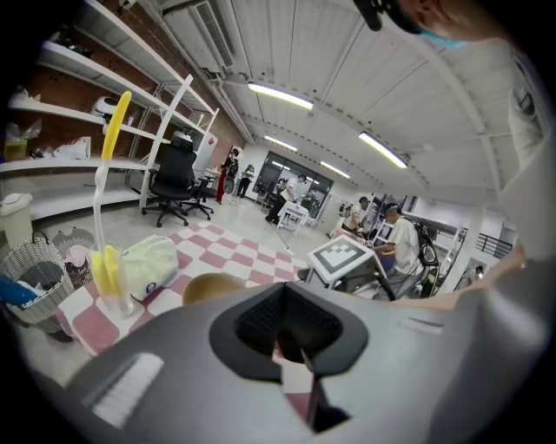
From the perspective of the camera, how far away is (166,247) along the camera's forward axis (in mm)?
238

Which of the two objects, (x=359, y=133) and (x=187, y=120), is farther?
(x=359, y=133)

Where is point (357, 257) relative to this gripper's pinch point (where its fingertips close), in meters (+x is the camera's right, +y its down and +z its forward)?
(0.080, -0.011, 0.023)

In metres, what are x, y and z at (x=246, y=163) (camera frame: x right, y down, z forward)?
(-1.402, -2.402, 5.148)

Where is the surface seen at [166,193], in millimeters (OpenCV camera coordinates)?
(-1326, -312, 1233)

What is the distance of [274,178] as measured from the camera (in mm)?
5117

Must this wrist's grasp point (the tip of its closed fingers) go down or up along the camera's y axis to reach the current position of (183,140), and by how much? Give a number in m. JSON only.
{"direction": "up", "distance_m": 1.233}

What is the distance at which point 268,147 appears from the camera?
497.1 cm

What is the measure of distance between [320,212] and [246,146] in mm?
4120

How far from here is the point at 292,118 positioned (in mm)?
2953

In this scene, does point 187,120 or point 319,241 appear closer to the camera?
point 187,120

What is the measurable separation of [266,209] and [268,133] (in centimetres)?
287.4

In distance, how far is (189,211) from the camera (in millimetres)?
2032

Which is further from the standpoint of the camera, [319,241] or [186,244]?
[319,241]

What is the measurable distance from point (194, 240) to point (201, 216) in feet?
6.406

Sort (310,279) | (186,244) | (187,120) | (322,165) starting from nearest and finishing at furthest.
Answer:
(310,279) → (186,244) → (187,120) → (322,165)

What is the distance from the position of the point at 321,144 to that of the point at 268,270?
4397mm

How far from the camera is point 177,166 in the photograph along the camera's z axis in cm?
152.0

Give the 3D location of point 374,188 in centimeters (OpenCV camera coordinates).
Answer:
(367.0, -123.2, 432.7)

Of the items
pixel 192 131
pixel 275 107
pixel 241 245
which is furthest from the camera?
pixel 275 107

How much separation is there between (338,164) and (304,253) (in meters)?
3.440

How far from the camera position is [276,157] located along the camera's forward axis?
4984 mm

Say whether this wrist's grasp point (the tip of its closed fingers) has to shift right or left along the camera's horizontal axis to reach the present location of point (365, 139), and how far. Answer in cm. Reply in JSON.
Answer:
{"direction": "right", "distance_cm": 155.3}

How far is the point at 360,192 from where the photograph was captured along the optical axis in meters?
4.807

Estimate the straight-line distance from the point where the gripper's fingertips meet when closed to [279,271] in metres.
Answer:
0.422

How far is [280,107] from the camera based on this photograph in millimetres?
2650

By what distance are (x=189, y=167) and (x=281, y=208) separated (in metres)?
2.371
